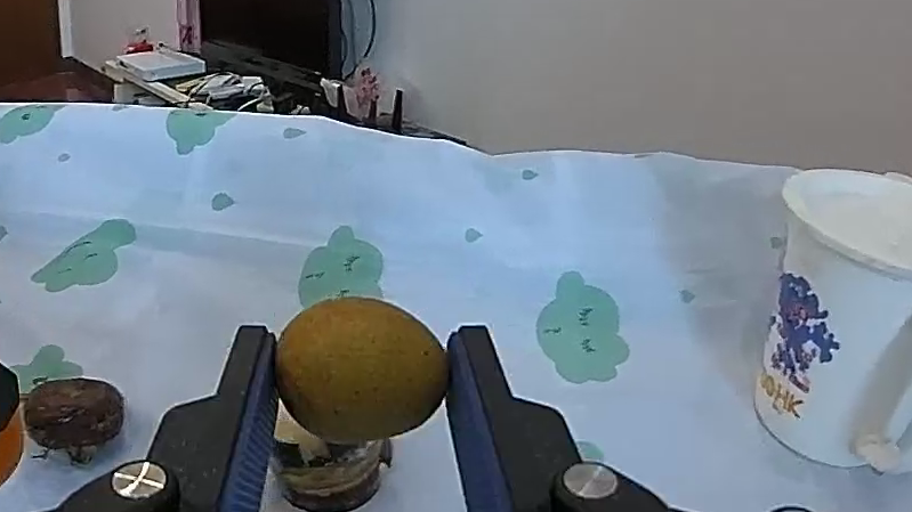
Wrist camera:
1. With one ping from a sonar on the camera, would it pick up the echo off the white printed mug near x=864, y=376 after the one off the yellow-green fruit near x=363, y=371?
yes
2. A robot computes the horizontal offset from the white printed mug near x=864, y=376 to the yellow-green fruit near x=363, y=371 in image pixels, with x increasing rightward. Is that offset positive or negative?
negative
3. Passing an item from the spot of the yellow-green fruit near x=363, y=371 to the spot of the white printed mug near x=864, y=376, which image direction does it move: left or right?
right
